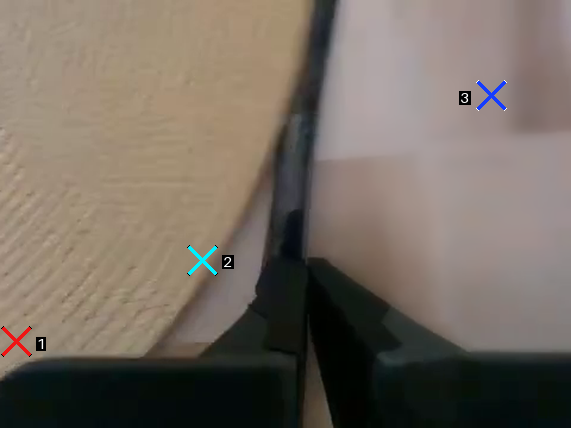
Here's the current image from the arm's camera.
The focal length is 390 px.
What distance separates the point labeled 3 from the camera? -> 103 millimeters.
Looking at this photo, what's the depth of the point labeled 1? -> 108 millimeters.
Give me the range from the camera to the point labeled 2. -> 106 millimeters.
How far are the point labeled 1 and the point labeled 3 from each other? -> 149 millimeters.
